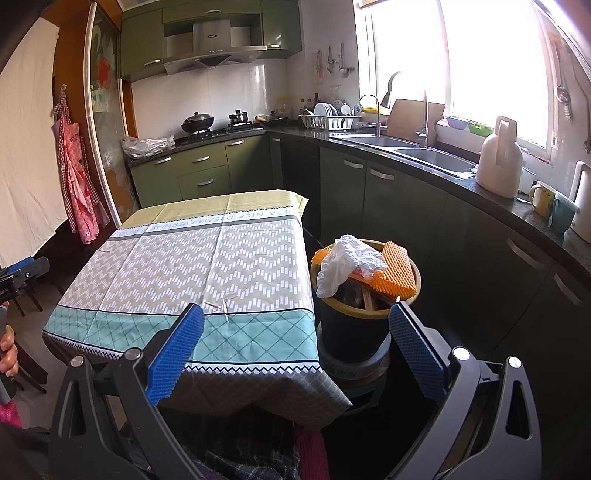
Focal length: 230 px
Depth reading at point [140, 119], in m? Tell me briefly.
The depth is 1.68 m.
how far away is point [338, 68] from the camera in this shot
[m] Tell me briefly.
Point [338, 68] sits about 1.46 m away.
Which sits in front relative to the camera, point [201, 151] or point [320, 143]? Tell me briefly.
The closer one is point [320, 143].
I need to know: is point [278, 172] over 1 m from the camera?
yes
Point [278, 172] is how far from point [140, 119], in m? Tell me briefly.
The distance is about 1.60 m.
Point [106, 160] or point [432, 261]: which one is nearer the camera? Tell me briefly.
Point [432, 261], by the look of it.
